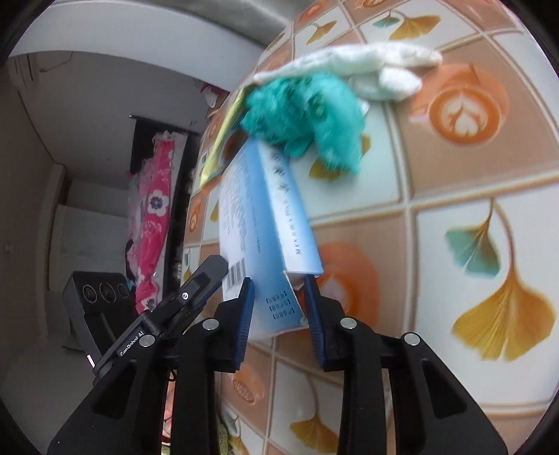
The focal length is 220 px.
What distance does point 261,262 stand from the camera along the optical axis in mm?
128

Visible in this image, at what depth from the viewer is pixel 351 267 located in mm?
115

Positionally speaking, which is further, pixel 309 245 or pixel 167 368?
pixel 309 245

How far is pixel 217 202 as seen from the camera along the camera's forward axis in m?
0.30

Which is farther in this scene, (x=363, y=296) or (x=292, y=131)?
(x=292, y=131)

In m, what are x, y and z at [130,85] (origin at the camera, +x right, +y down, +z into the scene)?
(-1.271, -1.269, 1.211)

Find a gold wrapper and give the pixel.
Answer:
[232,111]

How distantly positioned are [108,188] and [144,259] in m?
2.84

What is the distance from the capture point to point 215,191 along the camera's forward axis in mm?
311

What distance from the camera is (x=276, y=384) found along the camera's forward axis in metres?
0.14

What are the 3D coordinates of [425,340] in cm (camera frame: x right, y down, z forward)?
(6.8, 5.0, 7.1)

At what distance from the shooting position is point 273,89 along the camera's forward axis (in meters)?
0.12

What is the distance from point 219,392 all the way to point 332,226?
244 mm

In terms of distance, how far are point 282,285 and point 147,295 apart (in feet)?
6.65

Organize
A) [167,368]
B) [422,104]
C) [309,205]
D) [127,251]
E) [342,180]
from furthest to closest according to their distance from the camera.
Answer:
1. [127,251]
2. [309,205]
3. [342,180]
4. [422,104]
5. [167,368]

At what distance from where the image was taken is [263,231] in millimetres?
132

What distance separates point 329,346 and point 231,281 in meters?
0.10

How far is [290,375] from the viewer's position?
0.13 m

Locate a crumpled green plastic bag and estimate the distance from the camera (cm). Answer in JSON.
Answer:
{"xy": [307, 112], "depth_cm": 9.6}
